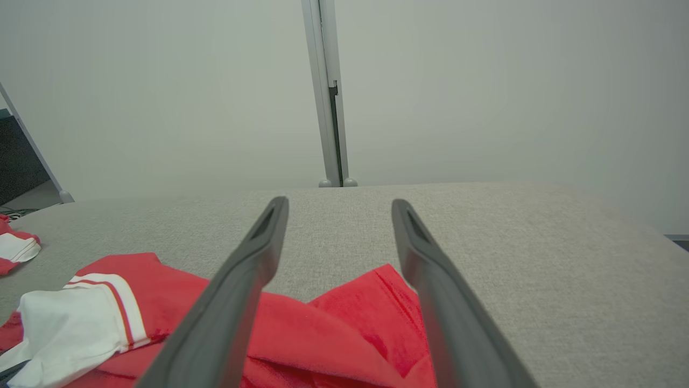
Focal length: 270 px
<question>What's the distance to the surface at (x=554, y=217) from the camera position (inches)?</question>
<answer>12.2 inches</answer>
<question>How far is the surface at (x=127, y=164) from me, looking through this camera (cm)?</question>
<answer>79.5 centimeters</answer>
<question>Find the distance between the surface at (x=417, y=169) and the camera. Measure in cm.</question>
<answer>68.7 centimeters</answer>
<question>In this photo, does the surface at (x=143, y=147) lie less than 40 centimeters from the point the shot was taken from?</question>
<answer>No</answer>
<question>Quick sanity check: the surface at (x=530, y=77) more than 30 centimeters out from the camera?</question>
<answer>Yes</answer>
